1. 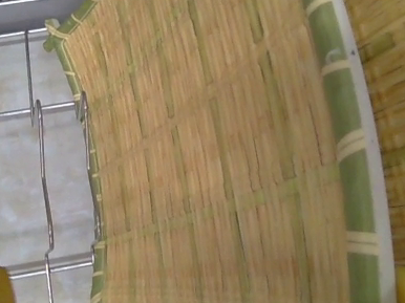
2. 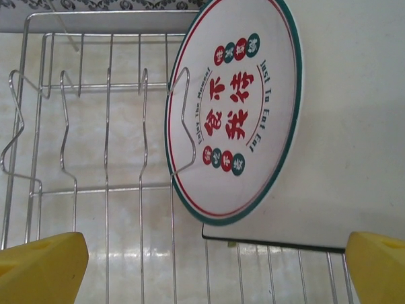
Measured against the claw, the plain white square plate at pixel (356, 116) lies right.
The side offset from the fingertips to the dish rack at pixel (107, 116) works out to 11.8cm to the left.
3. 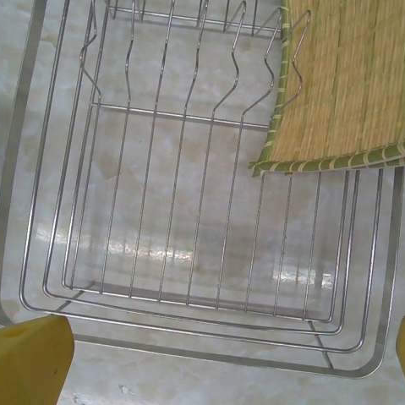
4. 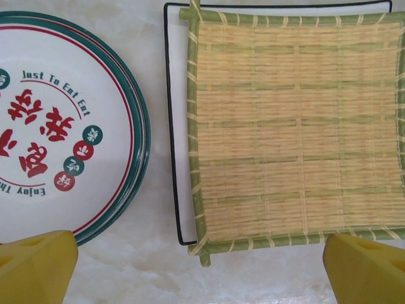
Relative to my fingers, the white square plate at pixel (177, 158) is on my left.
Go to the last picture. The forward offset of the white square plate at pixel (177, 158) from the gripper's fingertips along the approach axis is 12.9cm.
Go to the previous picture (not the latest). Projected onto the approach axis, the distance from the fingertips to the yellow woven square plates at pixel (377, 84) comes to 18.2cm.
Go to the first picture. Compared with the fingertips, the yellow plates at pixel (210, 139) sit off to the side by 0.8cm to the right.
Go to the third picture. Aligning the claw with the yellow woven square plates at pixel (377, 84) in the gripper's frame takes 10.3cm to the right and 4.8cm up.
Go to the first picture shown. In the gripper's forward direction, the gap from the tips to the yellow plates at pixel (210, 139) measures 6.9cm.
